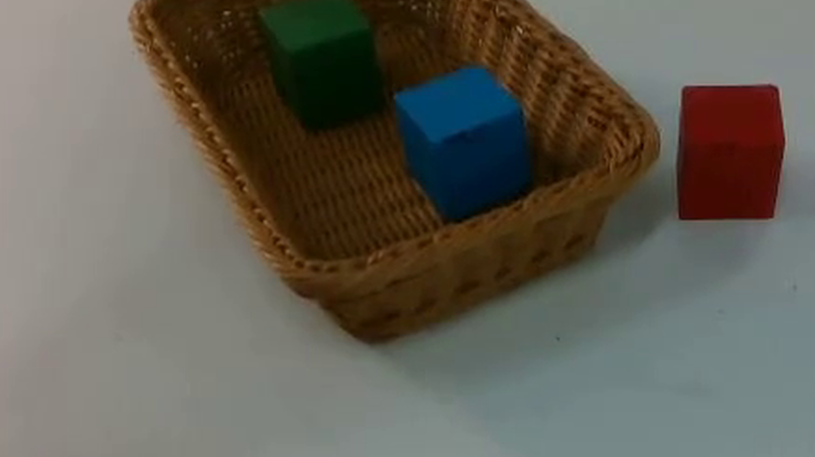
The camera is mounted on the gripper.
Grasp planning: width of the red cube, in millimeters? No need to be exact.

50

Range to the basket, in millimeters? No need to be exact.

527

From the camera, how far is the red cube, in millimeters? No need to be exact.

556

